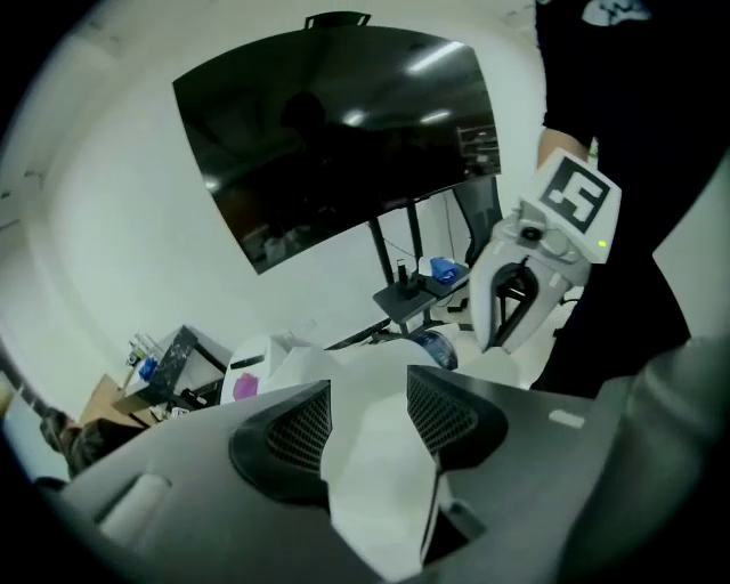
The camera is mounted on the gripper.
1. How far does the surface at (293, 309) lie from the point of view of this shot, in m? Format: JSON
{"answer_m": 1.072}
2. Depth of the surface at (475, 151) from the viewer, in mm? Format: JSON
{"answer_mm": 573}
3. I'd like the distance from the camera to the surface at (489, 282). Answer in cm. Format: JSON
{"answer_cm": 14.3}
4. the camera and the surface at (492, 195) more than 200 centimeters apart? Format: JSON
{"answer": false}
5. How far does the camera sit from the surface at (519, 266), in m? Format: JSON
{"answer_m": 0.132}
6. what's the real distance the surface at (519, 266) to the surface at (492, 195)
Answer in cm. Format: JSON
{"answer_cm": 134.1}
